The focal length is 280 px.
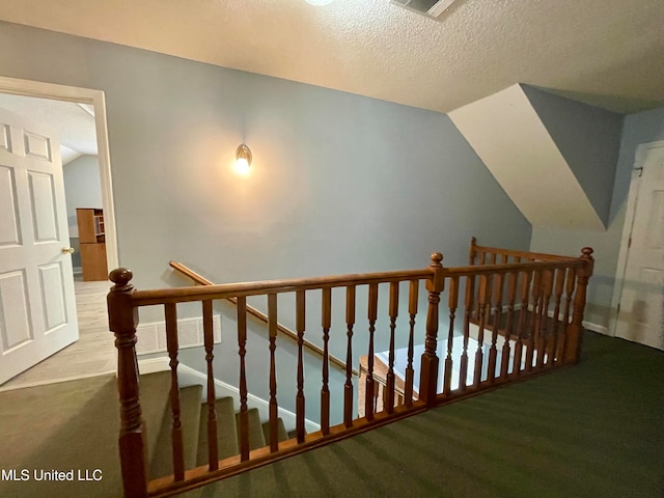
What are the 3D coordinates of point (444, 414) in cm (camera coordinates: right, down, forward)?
(66, 96, 165)

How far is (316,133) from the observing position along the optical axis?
7.95 feet

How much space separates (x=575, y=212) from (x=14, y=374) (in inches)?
198

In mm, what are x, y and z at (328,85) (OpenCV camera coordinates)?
(-30, -1355, 2348)

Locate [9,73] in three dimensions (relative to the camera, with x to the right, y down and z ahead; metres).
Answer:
(-1.87, -1.02, 1.65)

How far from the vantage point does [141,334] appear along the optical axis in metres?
2.04

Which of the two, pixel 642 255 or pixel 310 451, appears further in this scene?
pixel 642 255

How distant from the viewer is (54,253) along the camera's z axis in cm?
226

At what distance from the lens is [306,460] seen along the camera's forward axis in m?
1.32

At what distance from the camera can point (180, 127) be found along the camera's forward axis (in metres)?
2.03

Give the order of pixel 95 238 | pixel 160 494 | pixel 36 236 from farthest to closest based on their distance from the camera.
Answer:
pixel 95 238 → pixel 36 236 → pixel 160 494

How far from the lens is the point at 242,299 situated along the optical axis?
1.20 meters

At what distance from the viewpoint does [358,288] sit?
2.83 m

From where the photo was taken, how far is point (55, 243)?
228 centimetres

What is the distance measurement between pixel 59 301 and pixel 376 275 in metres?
2.62

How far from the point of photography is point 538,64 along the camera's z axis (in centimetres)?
195

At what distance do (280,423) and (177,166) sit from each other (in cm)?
231

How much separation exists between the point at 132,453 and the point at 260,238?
5.11 feet

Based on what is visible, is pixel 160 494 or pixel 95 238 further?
pixel 95 238

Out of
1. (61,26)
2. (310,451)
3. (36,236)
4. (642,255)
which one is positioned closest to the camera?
(310,451)

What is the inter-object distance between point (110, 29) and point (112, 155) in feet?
2.37

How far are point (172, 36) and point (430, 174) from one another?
7.84 ft

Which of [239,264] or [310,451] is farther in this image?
[239,264]
